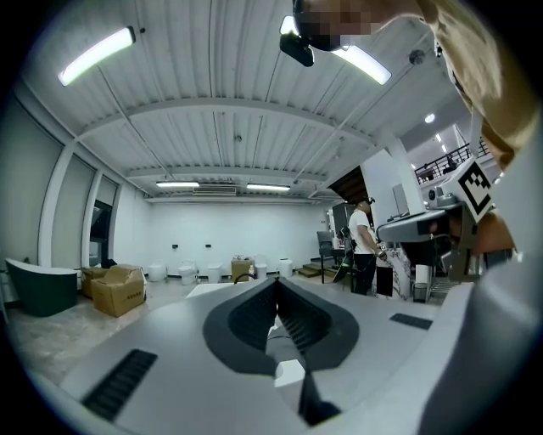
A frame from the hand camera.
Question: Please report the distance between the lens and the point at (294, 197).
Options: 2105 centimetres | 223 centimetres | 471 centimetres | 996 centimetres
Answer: 471 centimetres

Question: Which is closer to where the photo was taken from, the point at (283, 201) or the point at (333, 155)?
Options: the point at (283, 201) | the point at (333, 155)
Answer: the point at (333, 155)

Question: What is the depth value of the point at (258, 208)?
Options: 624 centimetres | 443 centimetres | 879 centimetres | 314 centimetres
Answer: 443 centimetres

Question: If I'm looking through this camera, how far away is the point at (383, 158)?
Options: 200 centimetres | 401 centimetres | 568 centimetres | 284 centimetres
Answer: 284 centimetres

